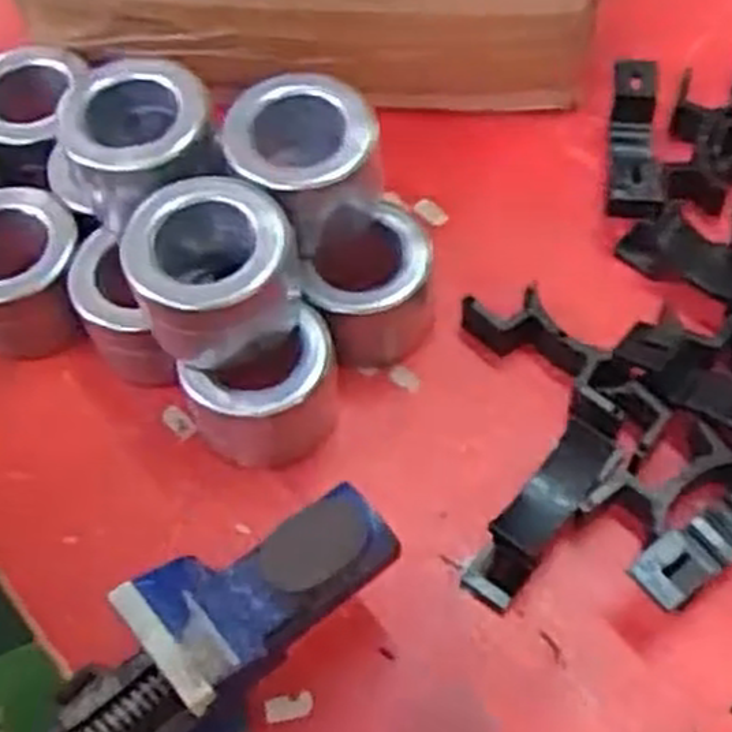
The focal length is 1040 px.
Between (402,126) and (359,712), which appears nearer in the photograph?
(359,712)

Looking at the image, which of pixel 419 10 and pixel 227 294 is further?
pixel 419 10

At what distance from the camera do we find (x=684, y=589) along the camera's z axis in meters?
0.426

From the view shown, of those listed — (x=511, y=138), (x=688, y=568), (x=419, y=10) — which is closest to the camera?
(x=688, y=568)

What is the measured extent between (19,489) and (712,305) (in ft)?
1.177

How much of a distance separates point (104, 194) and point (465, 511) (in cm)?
23.2

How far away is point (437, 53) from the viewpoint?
57.2 centimetres

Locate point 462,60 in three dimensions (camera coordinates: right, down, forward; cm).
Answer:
(5.4, -16.9, 57.6)

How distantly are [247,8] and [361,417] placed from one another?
0.220 meters

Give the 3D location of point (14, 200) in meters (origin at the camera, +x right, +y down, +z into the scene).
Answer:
(-0.174, -0.082, 0.534)

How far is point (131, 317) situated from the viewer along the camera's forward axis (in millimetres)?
495

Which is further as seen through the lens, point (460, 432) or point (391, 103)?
point (391, 103)

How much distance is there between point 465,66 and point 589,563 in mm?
286

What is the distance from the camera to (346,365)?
1.756 feet

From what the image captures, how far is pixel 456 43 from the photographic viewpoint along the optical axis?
56.2 centimetres

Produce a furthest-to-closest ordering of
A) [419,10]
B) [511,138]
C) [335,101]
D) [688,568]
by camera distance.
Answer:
[511,138] → [419,10] → [335,101] → [688,568]

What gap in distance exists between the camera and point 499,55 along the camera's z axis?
571mm

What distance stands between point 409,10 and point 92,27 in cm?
17.1

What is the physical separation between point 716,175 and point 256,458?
0.293 m

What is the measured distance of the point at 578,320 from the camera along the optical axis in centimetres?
54.2

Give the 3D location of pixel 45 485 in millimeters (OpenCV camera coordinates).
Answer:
(-155, 58, 514)

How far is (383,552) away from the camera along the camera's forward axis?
410 millimetres

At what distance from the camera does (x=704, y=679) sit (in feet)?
1.441
